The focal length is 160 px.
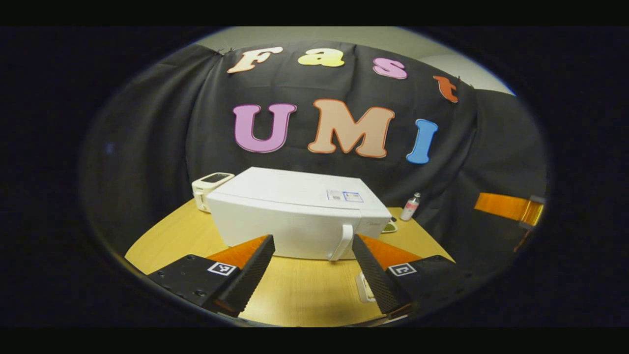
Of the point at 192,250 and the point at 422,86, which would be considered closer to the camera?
the point at 192,250

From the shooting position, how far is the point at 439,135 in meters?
0.562

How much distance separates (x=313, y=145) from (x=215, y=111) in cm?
53.8

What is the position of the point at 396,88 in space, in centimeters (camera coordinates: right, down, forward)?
(38.2, -48.5, 54.3)

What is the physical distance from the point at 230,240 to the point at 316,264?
24.9 cm

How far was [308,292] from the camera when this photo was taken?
286mm

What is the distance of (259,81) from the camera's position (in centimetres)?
56.4

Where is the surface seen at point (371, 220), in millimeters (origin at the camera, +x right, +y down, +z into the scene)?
(118, 97, 303)

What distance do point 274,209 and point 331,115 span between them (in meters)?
0.497

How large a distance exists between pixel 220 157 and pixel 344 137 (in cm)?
60.2

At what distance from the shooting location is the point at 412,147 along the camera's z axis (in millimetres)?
643

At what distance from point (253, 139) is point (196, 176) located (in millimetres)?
415

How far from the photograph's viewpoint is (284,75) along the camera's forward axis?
55.7 cm

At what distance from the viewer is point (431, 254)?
1.361 feet

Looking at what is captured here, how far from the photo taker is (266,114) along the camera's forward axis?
2.013 ft

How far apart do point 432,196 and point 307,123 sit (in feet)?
2.612

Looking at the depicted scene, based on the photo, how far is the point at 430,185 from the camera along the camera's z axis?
2.228 ft

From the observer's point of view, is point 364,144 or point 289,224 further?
point 364,144

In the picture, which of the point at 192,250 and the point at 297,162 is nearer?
the point at 192,250

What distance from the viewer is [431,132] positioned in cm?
56.7

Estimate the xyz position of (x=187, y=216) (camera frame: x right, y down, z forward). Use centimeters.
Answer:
(-54.9, 17.9, 49.5)
